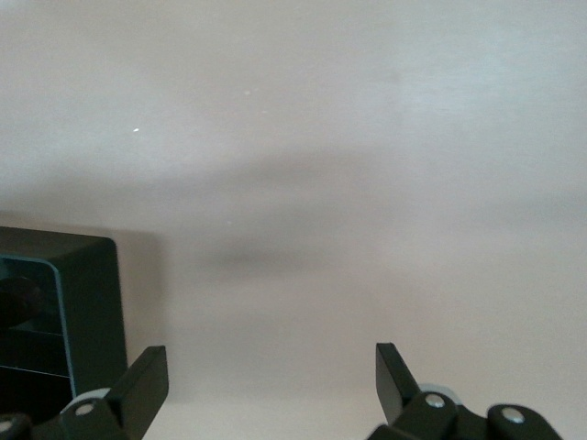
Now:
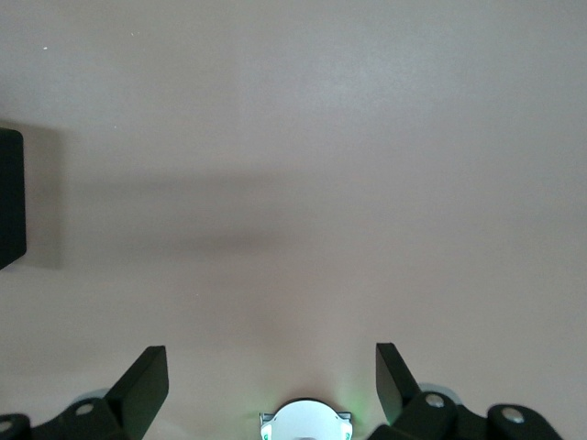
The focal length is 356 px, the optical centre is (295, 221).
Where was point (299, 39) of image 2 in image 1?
[512, 66]
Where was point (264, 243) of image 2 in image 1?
[450, 375]
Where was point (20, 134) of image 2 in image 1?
[113, 241]
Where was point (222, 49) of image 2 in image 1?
[381, 99]
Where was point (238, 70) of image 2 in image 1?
[408, 127]
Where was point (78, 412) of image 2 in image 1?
on the gripper
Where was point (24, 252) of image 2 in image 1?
hidden
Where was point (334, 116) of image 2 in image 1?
[574, 182]
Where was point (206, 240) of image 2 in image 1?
[361, 371]
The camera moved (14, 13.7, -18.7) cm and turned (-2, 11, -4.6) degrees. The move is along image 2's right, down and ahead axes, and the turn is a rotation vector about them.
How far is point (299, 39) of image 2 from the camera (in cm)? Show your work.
Match in image 1: (512, 66)
Lens distortion: small
With the camera's turn undone = (512, 66) rotated by (2, -11, 4.6) degrees = (440, 80)
Shift in x = 440 − 299 = 141 px
Pixels from centre = 440 − 295 = 145 px
Depth = (focal length × move right − pixels from centre × move ahead) / shift = (356 × 14 − 145 × (-18.7)) / 141 = (4984 − (-2711.5)) / 141 = 7695.5 / 141 = 54.6 cm
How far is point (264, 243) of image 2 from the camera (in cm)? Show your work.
Match in image 1: (450, 375)
Lens distortion: small
With the camera's turn undone = (450, 375) rotated by (2, -11, 4.6) degrees = (361, 361)
Shift in y = 361 − 243 = 118 px
Pixels from centre = 361 − 221 = 140 px
Depth = (focal length × move down − pixels from centre × move ahead) / shift = (356 × 13.7 − 140 × (-18.7)) / 118 = (4877.2 − (-2618)) / 118 = 7495.2 / 118 = 63.5 cm
